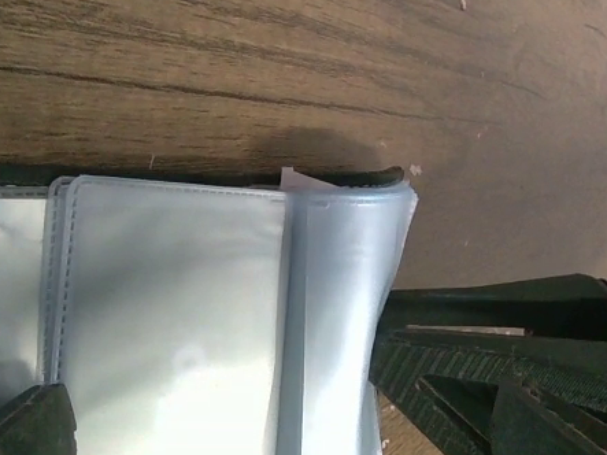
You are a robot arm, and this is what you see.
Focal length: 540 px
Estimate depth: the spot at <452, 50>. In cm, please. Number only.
22.0
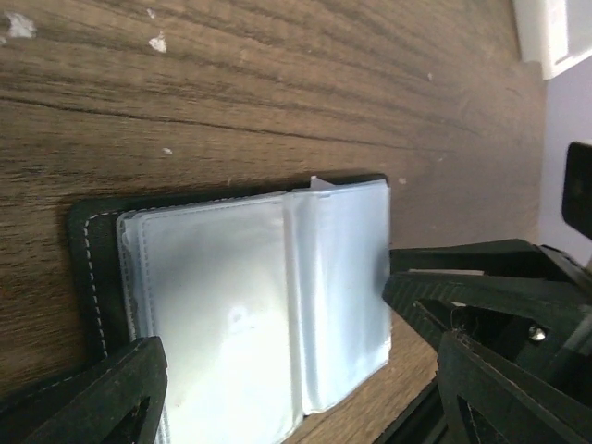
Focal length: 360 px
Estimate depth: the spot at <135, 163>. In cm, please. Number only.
10.2
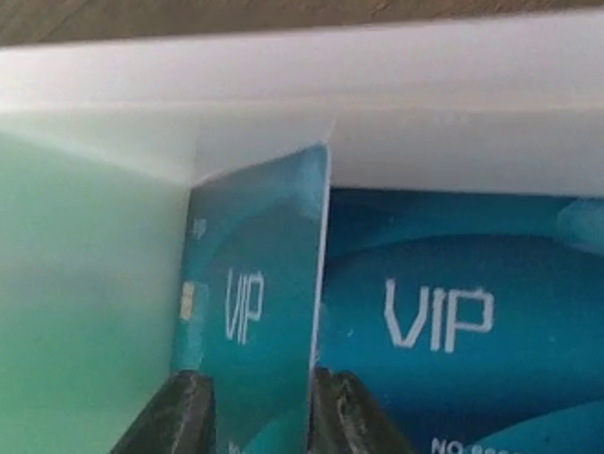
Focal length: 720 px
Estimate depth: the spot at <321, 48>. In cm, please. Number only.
8.5
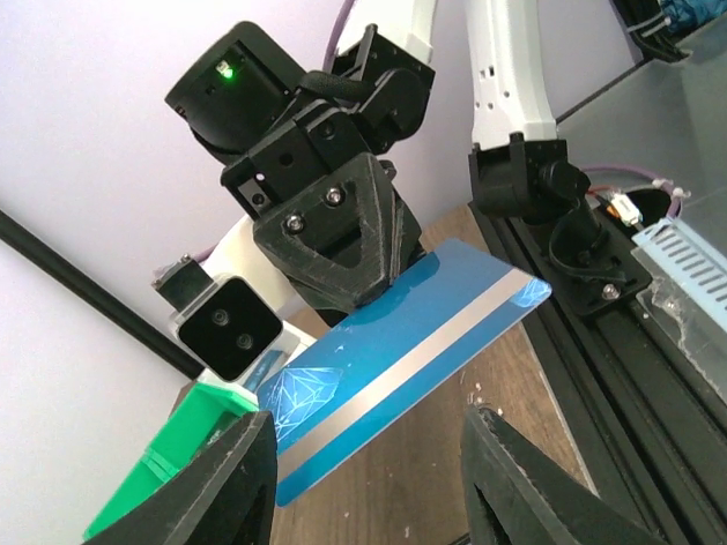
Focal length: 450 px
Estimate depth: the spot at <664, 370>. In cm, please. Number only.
33.5
